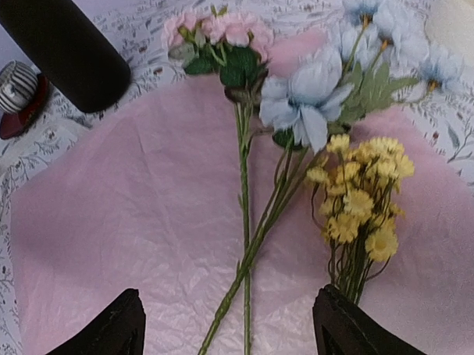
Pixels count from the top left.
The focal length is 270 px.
| the pink wrapping paper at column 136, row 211 depth along approach from the gripper tips | 15.4 cm |
| fingertip approach offset of the black vase at column 63, row 43 | 21.6 cm |
| the black vase at column 63, row 43 lateral offset from jaws | left by 18.4 cm |
| the pink wrapping paper lateral position vs fingertips | left by 9.2 cm |
